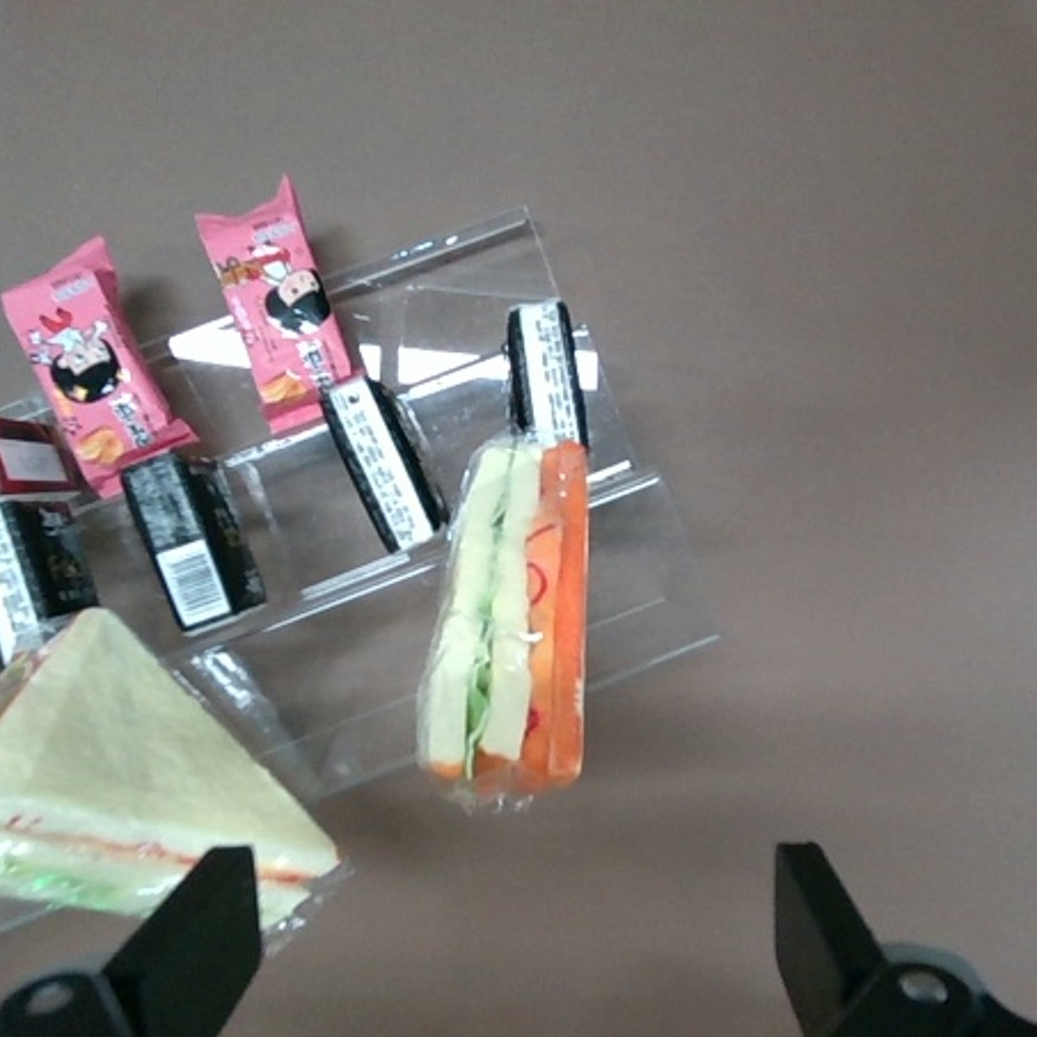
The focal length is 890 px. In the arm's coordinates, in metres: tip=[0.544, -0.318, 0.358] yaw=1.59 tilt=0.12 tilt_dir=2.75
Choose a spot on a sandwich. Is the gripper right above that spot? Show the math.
Sandwich: pixel (502, 699)
Where the gripper would land: (533, 712)
Gap right in the picture: about -0.010 m
Gap up in the picture: about 0.005 m
Picture right, in the arm's axes = (cos(yaw), sin(yaw)) = (cos(1.59), sin(1.59)) = (-0.019, 1.000)
Picture up, in the arm's axes = (-sin(yaw), cos(yaw)) = (-1.000, -0.019)
Move = gap right * picture right + gap up * picture up = -0.010 * (-0.019, 1.000) + 0.005 * (-1.000, -0.019) = (-0.005, -0.010) m
Goal = tip + move = (0.544, -0.318) + (-0.005, -0.010) = (0.539, -0.328) m
Length of the move = sqrt((-0.005)^2 + (-0.010)^2) = 0.011 m
Lined up (within 0.02 m)? 0.011 < 0.02, so yes
